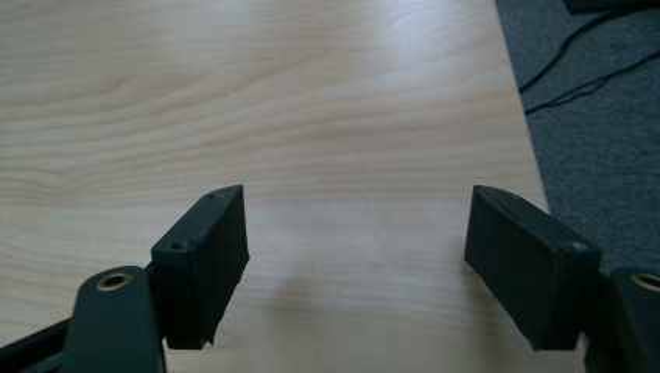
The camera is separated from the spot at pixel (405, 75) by 0.155m.
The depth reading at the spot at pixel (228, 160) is 0.149m.
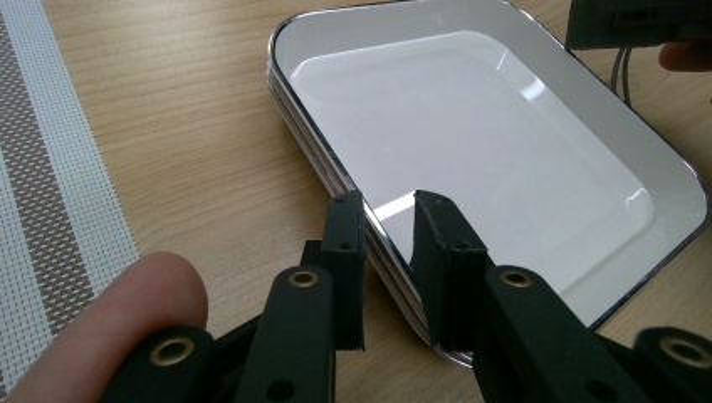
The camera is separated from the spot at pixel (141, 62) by 0.154m.
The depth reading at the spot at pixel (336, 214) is 0.084m.
